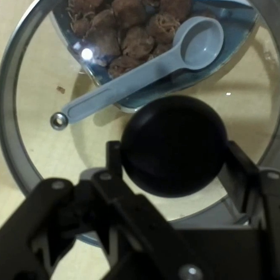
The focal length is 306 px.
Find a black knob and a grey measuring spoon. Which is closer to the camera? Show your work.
Black knob: pixel (174, 145), depth ≈ 14.8 cm
Grey measuring spoon: pixel (135, 78), depth ≈ 26.2 cm
Compare the depths: 14.8 < 26.2
Closer to the camera: black knob
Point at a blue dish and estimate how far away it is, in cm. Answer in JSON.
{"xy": [158, 89], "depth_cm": 27.9}
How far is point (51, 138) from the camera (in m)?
0.31
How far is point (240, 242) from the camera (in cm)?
9.1
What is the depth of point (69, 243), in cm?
11.9
